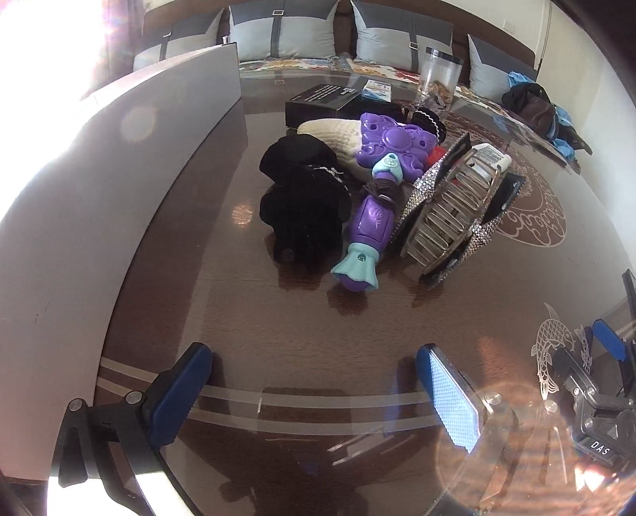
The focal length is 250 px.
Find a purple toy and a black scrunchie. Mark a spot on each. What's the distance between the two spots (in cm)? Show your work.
Purple toy: pixel (373, 214), depth ~ 12.0 cm
Black scrunchie: pixel (302, 198), depth ~ 11.9 cm
Offset in the image plane ~ 3.7 cm
Depth offset = 12.0 - 11.9 = 0.1 cm
Straight-line distance = sqrt(offset in the image plane**2 + depth offset**2) = sqrt(3.7**2 + 0.1**2) = 3.7 cm
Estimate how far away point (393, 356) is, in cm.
11.7
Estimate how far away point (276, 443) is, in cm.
9.4
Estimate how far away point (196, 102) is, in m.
0.185
